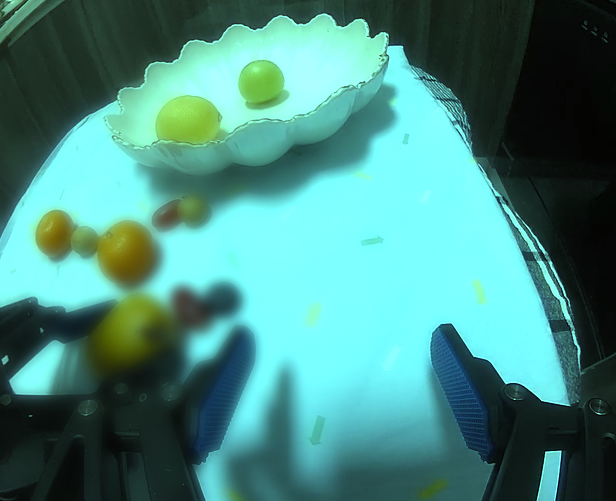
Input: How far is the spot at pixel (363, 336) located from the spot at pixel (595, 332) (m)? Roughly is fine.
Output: As the crow flies, the spot at pixel (363, 336) to the spot at pixel (595, 332) is 0.52 m.
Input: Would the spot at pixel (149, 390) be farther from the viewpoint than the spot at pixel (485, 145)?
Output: No
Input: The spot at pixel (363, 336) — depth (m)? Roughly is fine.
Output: The spot at pixel (363, 336) appears at a camera distance of 0.16 m.
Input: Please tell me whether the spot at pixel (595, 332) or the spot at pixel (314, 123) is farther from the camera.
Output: Of the pair the spot at pixel (595, 332) and the spot at pixel (314, 123), the one farther out is the spot at pixel (595, 332).
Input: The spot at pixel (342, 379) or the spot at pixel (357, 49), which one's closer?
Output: Checking the spot at pixel (357, 49) against the spot at pixel (342, 379), the one with less depth is the spot at pixel (342, 379).
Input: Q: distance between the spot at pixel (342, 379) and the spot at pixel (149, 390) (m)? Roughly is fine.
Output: The straight-line distance between the spot at pixel (342, 379) and the spot at pixel (149, 390) is 0.10 m.
